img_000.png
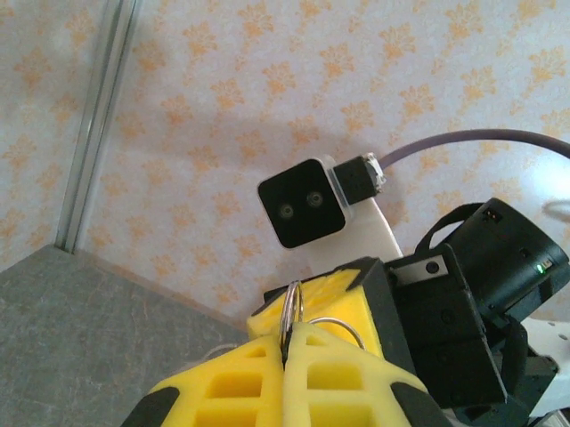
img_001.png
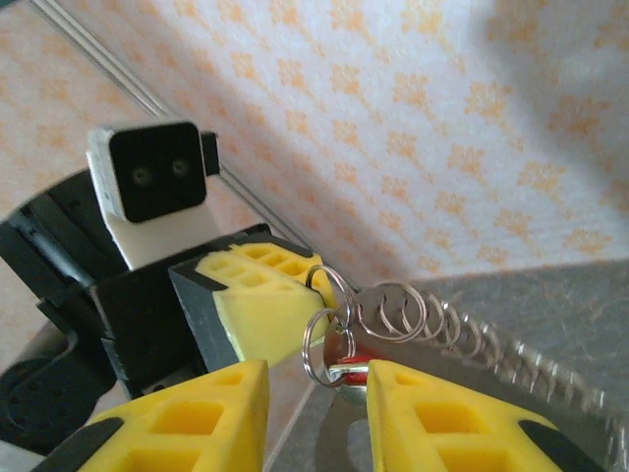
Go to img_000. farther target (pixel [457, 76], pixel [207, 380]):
pixel [457, 76]
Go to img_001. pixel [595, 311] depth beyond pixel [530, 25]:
11.0 cm
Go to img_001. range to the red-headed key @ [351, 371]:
12.9 cm
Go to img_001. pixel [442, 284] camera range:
73.6 cm
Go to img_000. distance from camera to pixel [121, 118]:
63.2 cm
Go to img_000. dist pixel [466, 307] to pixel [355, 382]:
10.7 cm
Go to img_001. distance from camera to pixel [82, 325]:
24.5 cm
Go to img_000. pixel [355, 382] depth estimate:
6.6 cm
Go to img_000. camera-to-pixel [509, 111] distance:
55.2 cm
